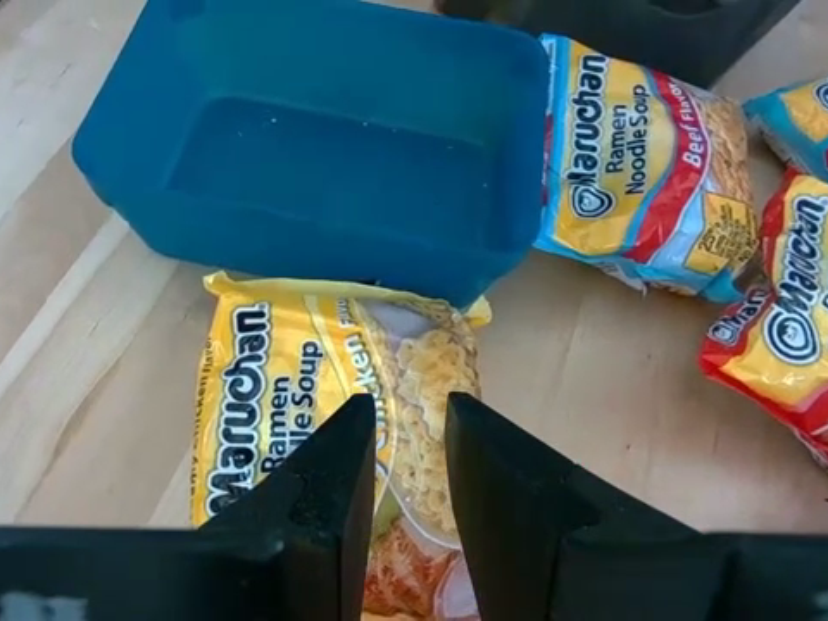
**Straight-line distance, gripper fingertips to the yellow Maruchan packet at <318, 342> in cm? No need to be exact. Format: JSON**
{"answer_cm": 11}

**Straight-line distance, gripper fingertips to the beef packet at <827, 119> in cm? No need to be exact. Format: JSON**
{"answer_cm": 33}

